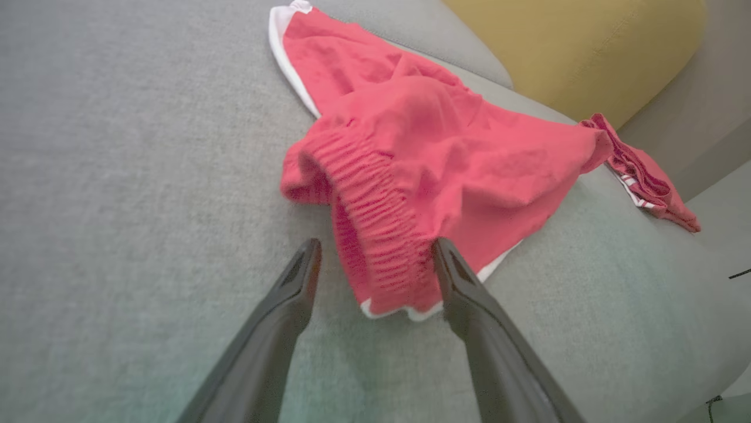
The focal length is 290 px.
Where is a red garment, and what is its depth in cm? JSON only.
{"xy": [650, 184], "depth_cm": 35.0}
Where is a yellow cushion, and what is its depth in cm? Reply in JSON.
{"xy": [593, 53], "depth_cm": 60.2}
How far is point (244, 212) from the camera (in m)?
0.130
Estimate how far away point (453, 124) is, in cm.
18.6
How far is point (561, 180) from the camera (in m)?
0.203
